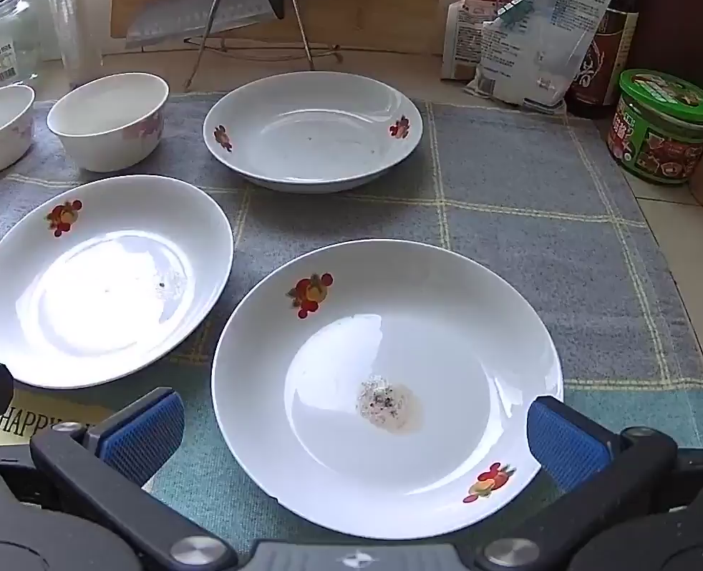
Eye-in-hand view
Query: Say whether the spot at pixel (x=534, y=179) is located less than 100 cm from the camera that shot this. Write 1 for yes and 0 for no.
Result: 1
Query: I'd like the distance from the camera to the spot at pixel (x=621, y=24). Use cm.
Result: Looks like 42.6 cm.
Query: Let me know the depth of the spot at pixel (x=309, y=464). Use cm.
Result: 25.5 cm.
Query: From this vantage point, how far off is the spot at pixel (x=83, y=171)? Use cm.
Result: About 42.1 cm from the camera.
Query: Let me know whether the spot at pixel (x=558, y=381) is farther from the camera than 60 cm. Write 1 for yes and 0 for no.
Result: 0
